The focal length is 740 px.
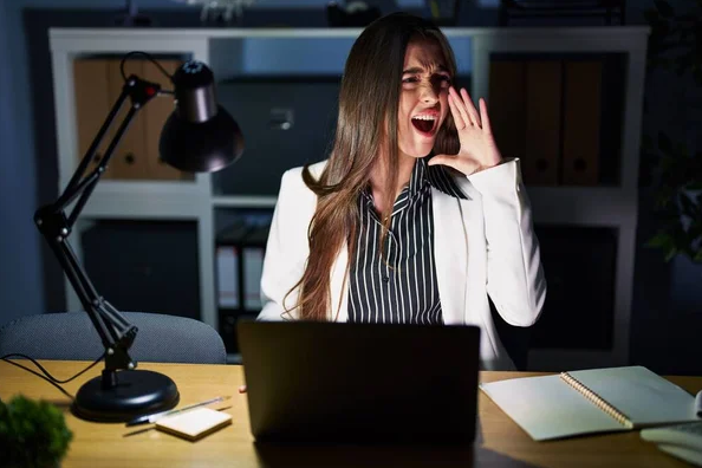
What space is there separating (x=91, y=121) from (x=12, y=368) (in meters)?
1.28

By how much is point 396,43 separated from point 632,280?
1.36m

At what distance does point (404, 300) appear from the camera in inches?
66.3

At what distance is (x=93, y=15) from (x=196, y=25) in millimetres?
397

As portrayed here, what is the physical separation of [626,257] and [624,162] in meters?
0.30

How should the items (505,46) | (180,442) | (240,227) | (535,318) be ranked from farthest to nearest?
(240,227), (505,46), (535,318), (180,442)

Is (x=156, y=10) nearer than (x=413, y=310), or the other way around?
(x=413, y=310)

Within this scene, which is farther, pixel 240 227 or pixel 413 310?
pixel 240 227

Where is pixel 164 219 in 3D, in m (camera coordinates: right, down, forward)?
(-0.64, -0.05, 2.54)

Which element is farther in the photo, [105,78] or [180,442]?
[105,78]

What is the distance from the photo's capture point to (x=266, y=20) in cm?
268

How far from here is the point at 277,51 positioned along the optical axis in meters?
2.69

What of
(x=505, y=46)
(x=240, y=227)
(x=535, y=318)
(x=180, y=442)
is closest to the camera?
(x=180, y=442)

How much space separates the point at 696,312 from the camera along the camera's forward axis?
8.89 ft

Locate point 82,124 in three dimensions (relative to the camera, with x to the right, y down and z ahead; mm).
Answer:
(-890, -362, 2463)

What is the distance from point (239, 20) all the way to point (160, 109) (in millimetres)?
493

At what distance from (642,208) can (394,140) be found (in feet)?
4.29

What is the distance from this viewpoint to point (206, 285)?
2.51 meters

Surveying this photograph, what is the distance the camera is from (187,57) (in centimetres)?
264

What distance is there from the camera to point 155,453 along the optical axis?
1015 mm

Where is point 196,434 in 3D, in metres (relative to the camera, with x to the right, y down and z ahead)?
(-0.22, 0.28, 1.05)

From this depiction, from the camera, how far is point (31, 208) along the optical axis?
2.88 metres

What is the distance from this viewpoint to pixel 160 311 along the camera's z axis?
2.55m
